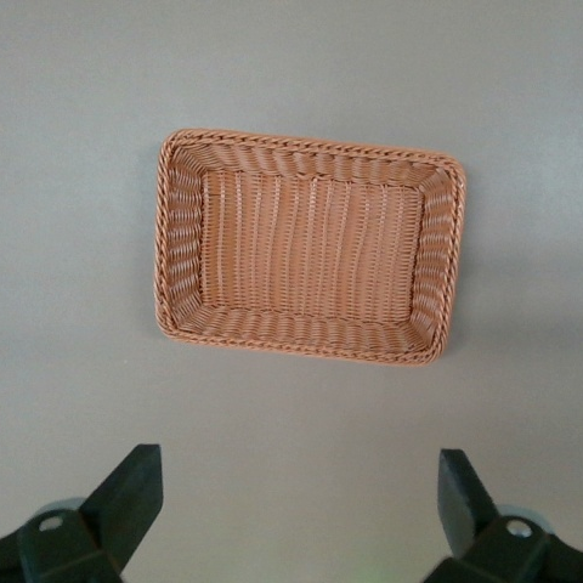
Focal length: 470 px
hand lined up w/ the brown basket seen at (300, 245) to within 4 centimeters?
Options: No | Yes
No
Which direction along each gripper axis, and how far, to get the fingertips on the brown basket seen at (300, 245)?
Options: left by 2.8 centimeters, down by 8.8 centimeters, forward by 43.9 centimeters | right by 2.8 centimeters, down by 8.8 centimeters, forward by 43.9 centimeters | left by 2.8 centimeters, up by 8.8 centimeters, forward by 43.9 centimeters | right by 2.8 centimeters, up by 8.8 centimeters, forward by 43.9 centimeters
left by 2.8 centimeters, up by 8.8 centimeters, forward by 43.9 centimeters
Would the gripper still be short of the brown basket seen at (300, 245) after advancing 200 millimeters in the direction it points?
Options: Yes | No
Yes
